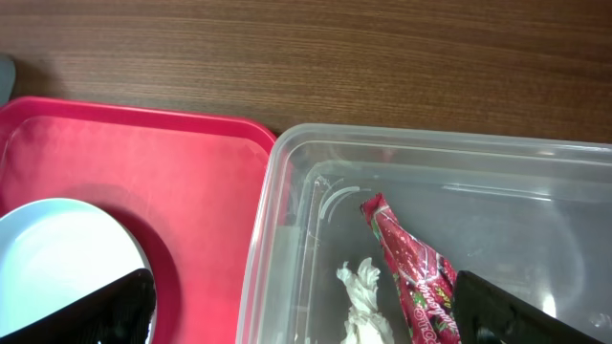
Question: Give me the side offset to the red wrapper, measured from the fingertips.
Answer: right: 83 mm

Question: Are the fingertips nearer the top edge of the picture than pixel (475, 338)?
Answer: yes

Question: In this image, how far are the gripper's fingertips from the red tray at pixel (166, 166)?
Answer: 217 mm

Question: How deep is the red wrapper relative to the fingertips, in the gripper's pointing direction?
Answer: 93 mm

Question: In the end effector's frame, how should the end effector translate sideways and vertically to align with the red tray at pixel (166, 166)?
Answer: left: 121 mm, then down: 38 mm

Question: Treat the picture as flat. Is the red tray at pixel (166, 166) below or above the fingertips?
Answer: above

